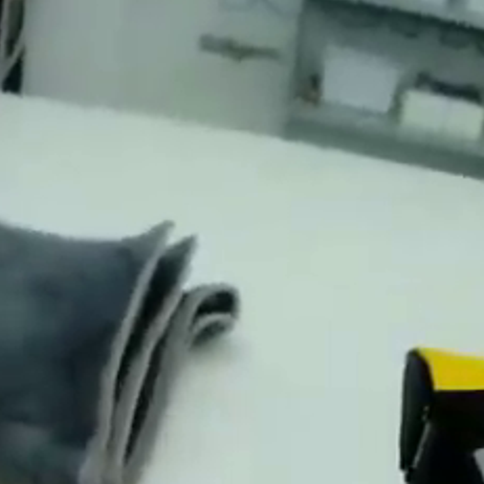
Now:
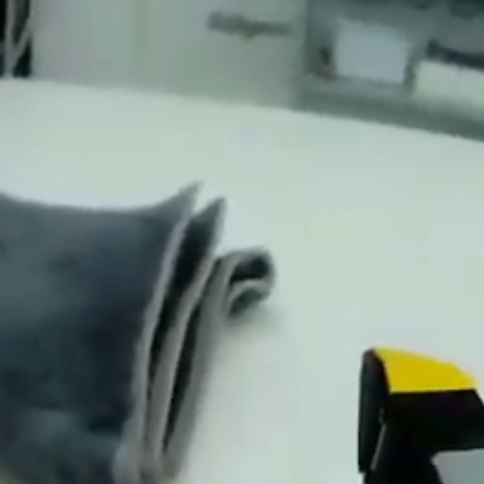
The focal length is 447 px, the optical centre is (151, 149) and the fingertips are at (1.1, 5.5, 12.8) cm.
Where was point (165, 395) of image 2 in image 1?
[127, 415]
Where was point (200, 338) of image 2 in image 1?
[164, 365]
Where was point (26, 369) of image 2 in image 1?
[3, 386]
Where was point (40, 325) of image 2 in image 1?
[20, 347]
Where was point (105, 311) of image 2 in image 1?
[79, 337]
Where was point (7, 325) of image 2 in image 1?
out of view
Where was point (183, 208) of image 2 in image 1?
[155, 244]
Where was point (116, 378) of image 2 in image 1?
[85, 398]
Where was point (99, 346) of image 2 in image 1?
[72, 369]
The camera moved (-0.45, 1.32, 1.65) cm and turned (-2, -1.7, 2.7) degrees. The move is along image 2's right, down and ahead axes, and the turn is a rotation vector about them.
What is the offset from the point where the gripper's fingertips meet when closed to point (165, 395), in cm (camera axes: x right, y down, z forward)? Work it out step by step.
In image 1: (127, 415)
Lens distortion: too large to triangulate
Depth by eye ≈ 13.8 cm
Right of the camera ≈ 0.5 cm
Down from the camera ≈ 8.5 cm
Offset = (right, down, depth) - fingertips = (0.5, 8.5, 13.8) - (1.1, 5.5, 12.8) = (-0.6, 3.0, 1.0) cm
Would the fingertips close on that exact spot? no
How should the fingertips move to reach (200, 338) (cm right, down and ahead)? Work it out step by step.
In image 1: (164, 365)
Lens distortion: too large to triangulate
Depth by eye ≈ 17.8 cm
Right of the camera ≈ 2.1 cm
Down from the camera ≈ 8.1 cm
Offset = (right, down, depth) - fingertips = (2.1, 8.1, 17.8) - (1.1, 5.5, 12.8) = (1.0, 2.6, 5.0) cm
Would the fingertips close on that exact spot? no
